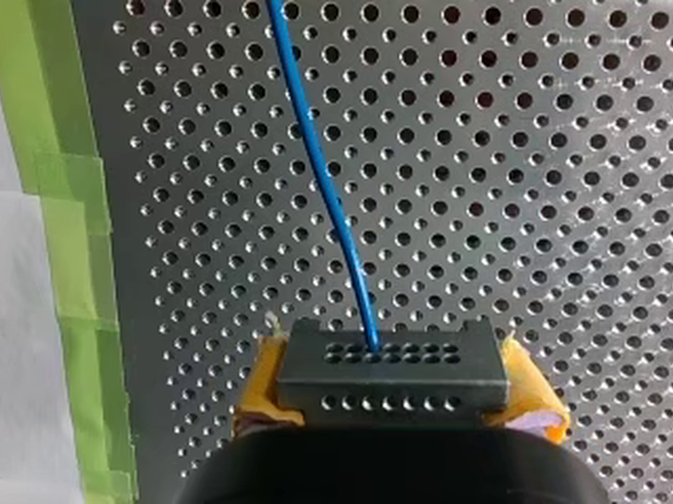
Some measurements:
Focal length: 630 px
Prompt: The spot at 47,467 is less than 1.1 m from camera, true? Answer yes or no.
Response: yes

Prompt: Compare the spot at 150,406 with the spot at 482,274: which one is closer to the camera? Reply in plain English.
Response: Measured from the camera, the closer of the spot at 150,406 and the spot at 482,274 is the spot at 482,274.

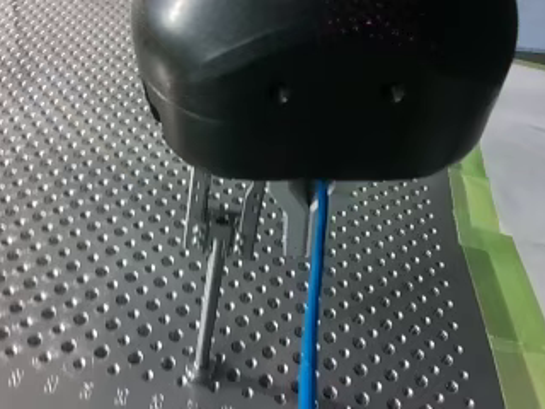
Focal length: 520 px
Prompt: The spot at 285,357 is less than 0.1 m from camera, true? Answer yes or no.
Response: no

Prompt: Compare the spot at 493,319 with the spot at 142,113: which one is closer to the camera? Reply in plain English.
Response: Measured from the camera, the closer of the spot at 493,319 and the spot at 142,113 is the spot at 493,319.

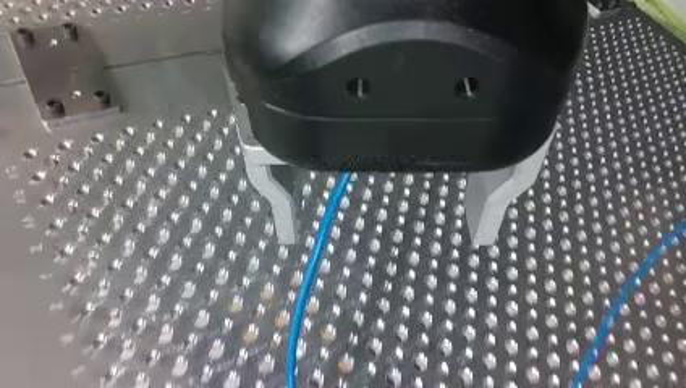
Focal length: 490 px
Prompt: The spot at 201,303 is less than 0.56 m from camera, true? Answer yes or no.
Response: yes

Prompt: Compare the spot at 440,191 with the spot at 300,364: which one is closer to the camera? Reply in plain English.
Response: Measured from the camera, the closer of the spot at 440,191 and the spot at 300,364 is the spot at 300,364.

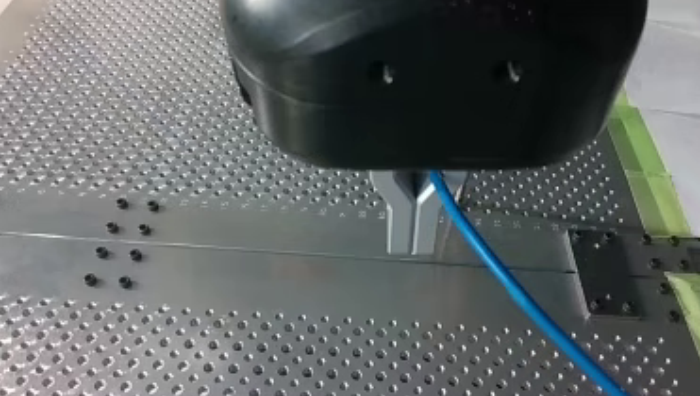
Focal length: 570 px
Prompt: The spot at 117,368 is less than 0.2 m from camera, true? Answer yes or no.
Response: no

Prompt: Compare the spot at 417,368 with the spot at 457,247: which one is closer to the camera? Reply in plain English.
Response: Measured from the camera, the closer of the spot at 417,368 and the spot at 457,247 is the spot at 417,368.

